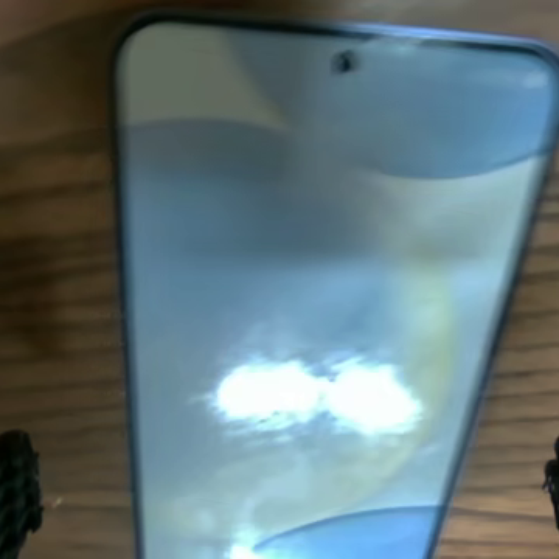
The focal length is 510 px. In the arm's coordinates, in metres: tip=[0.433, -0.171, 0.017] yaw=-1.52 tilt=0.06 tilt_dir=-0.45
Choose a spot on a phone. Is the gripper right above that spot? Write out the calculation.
Phone: pixel (333, 149)
Going straight down, the gripper lands at: (274, 408)
Error right in the picture ~ 0.010 m
Error up in the picture ~ 0.055 m
Picture right, in the arm's axes = (cos(yaw), sin(yaw)) = (cos(-1.52), sin(-1.52)) = (0.051, -0.999)
Picture up, in the arm's axes = (-sin(yaw), cos(yaw)) = (0.999, 0.051)
Move = error right * picture right + error up * picture up = 0.010 * (0.051, -0.999) + 0.055 * (0.999, 0.051) = (0.055, -0.007) m
New position = tip + move = (0.433, -0.171) + (0.055, -0.007) = (0.488, -0.178) m
Length of the move = sqrt(0.055**2 + (-0.007)**2) = 0.055 m
Lined up (within 0.02 m)? 0.055 >= 0.02, so no
